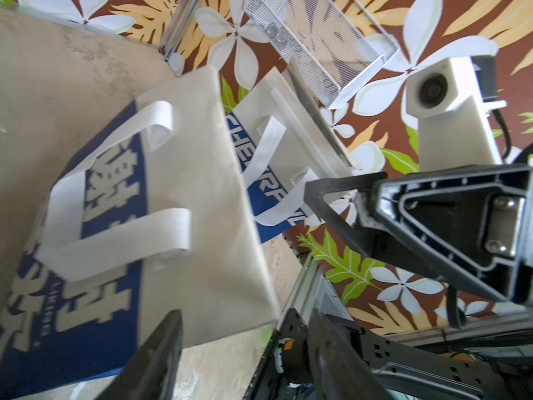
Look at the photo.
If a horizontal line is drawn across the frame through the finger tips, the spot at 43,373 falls below it.
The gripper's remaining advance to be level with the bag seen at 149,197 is 6.5 centimetres.
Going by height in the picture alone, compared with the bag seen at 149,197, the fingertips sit lower.
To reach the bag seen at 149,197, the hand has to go left.
